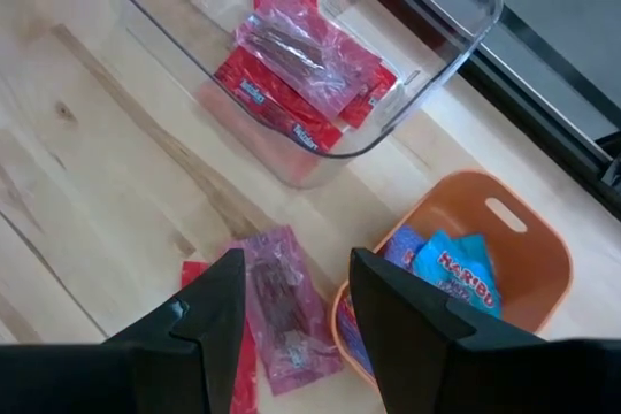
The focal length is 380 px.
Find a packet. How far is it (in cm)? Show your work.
Location: (285, 305)
Endpoints: (260, 234), (309, 382)
Size in pixels = sqrt((309 - 260)^2 + (382 - 234)^2) = 156 px
Real size: about 11.0 cm
Distance = focal length * real size / size in pixels = 380 * 11.0 / 156 = 26.8 cm
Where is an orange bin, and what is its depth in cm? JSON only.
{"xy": [469, 206], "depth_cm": 27.5}
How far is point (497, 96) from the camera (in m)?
0.321
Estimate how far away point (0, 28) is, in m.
0.308
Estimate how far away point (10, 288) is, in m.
0.264
